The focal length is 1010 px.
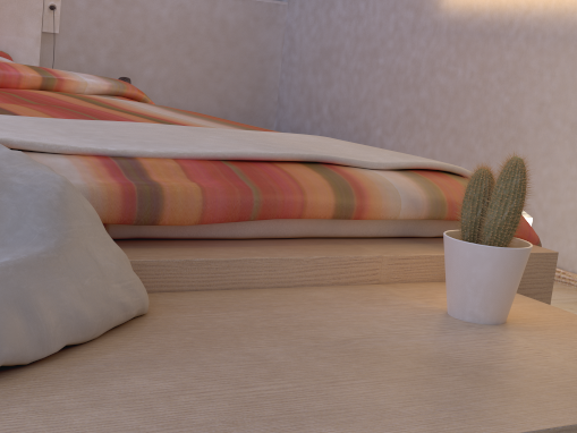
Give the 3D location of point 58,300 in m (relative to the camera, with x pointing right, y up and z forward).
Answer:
(-0.28, -0.10, 1.23)

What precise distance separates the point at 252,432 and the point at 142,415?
12 cm

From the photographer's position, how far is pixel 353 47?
465cm

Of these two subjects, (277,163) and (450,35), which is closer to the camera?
(277,163)

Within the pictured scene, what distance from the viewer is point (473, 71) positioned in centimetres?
398

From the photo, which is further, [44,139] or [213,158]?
[213,158]

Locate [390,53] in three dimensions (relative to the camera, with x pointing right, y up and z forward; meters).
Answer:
(0.45, 0.71, 4.42)

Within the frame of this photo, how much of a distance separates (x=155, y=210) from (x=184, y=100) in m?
3.32

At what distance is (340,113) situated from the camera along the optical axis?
4.73m

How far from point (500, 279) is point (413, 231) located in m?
0.44

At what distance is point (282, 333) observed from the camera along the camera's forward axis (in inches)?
56.5

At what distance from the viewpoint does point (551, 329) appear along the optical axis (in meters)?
1.64

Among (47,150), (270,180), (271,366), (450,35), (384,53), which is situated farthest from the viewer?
(384,53)

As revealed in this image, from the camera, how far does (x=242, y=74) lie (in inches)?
199

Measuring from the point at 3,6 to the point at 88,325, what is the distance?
130 inches

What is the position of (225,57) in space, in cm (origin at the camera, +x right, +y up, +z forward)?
(-32, 79, 499)

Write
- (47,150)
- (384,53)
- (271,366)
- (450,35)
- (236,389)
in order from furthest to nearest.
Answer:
1. (384,53)
2. (450,35)
3. (47,150)
4. (271,366)
5. (236,389)

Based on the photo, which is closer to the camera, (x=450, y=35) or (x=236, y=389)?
(x=236, y=389)

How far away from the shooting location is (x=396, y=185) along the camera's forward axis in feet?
6.45

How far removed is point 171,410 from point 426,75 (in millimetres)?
3307

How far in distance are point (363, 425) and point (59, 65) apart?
3724 millimetres

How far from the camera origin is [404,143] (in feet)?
14.2

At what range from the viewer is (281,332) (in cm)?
144
